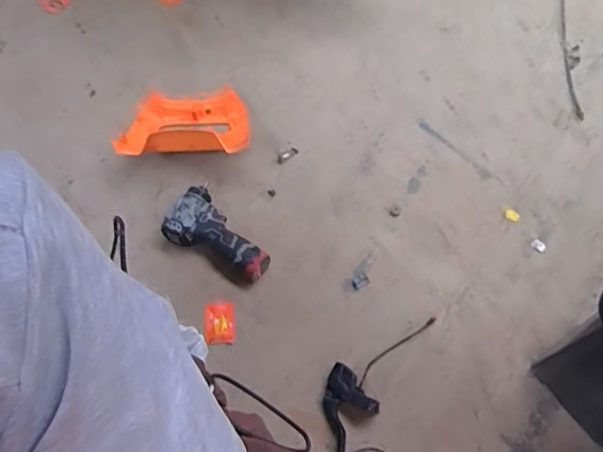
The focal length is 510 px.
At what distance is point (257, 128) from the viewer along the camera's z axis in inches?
40.36

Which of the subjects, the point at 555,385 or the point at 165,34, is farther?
the point at 165,34

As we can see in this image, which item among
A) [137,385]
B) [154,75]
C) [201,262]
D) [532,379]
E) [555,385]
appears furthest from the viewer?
[154,75]

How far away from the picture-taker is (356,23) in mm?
1130

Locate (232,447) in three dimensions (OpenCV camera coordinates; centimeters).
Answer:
(-3.9, 12.4, 28.4)

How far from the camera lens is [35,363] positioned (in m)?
0.17

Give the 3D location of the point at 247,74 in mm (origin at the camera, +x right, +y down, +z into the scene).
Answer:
(-115, -322, 1086)

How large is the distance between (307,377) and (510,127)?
0.63m

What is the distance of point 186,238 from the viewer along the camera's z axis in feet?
2.90

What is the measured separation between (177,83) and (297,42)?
0.27m

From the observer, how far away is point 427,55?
108.4 centimetres

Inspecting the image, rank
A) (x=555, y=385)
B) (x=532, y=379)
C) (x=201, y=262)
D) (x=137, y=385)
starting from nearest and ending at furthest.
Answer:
(x=137, y=385)
(x=555, y=385)
(x=532, y=379)
(x=201, y=262)

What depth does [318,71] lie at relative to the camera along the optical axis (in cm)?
107.9

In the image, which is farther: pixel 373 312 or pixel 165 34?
pixel 165 34

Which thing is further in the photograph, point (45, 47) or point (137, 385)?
point (45, 47)

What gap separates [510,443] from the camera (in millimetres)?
739

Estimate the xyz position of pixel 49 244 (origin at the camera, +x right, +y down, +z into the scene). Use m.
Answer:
(-0.083, 0.006, 0.168)

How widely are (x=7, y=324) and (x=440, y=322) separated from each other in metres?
0.75

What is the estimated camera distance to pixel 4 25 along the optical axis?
45.56 inches

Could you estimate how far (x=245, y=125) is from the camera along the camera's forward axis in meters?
1.01

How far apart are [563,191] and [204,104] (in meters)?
0.71

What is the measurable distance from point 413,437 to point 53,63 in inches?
41.23

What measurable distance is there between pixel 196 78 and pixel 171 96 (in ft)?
0.24
